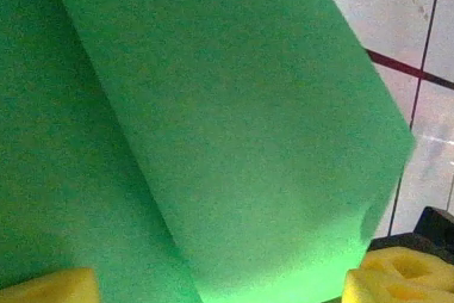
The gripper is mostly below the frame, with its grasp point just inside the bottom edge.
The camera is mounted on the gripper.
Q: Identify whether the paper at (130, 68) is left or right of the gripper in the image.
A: left
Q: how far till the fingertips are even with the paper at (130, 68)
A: 1.2 centimetres
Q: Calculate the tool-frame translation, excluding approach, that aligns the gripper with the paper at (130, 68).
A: left 1.6 centimetres / up 4.2 centimetres
